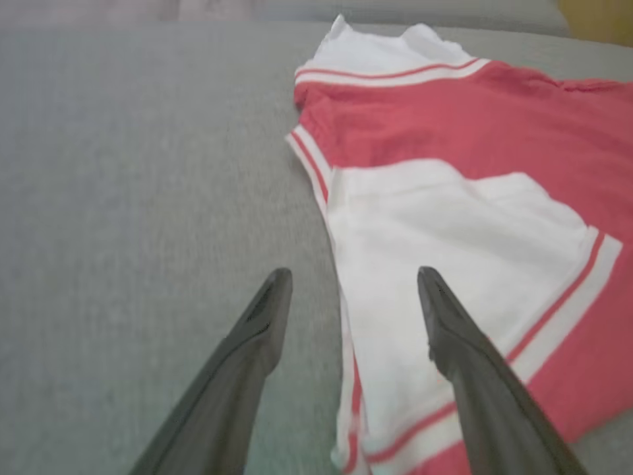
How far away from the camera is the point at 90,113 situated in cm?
20.0

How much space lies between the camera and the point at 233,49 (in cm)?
25.6

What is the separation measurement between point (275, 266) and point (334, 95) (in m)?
0.126

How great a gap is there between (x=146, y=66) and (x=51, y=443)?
0.227 metres

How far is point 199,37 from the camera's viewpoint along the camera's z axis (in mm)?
267

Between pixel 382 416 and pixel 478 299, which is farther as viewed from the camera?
pixel 478 299

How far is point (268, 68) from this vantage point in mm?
239

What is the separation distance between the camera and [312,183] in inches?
6.62

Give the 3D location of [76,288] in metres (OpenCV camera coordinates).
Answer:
(-0.097, 0.021, 0.138)

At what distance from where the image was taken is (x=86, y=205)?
0.161 meters

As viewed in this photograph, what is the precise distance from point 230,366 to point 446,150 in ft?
0.558

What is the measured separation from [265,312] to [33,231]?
132 mm

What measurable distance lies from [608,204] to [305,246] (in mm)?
185

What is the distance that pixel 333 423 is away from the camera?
0.115m

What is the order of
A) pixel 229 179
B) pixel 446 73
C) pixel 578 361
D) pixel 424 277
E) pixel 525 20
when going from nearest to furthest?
pixel 424 277, pixel 578 361, pixel 229 179, pixel 446 73, pixel 525 20

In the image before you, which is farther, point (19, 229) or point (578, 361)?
point (19, 229)

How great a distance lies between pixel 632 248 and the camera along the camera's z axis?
153mm

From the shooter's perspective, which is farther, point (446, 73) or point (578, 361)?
point (446, 73)

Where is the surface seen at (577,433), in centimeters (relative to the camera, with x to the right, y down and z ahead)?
(10.3, 7.8, 11.1)

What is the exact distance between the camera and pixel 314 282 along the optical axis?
0.143 m

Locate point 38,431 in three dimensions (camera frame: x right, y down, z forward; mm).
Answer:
(-94, 65, 111)

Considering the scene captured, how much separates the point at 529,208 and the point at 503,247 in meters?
0.037

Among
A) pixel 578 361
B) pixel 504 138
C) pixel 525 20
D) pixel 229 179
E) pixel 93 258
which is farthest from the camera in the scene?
pixel 525 20
